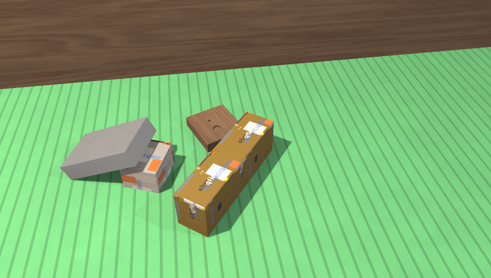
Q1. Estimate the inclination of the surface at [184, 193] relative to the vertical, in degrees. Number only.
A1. 90

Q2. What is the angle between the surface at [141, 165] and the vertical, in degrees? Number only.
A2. 90

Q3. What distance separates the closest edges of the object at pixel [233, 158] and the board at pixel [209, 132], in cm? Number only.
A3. 0.6

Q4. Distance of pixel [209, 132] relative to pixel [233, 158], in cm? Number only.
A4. 10.8

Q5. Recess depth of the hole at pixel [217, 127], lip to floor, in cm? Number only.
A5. 0.4

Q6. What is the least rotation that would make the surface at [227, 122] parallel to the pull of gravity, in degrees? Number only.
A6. 90

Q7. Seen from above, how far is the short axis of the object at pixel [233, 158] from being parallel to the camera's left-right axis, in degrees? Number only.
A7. 29

